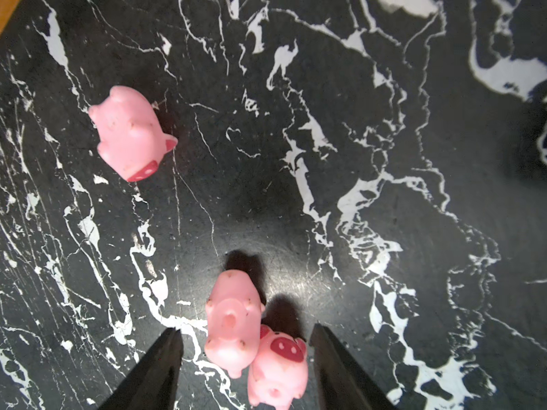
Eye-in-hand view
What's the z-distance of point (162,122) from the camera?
approximately 13.0 centimetres

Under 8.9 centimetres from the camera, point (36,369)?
no

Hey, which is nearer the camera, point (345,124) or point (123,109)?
point (123,109)

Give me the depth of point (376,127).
approximately 12.5 centimetres

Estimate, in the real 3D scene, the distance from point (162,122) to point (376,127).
approximately 11.9 centimetres

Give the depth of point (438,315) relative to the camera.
approximately 14.2 centimetres

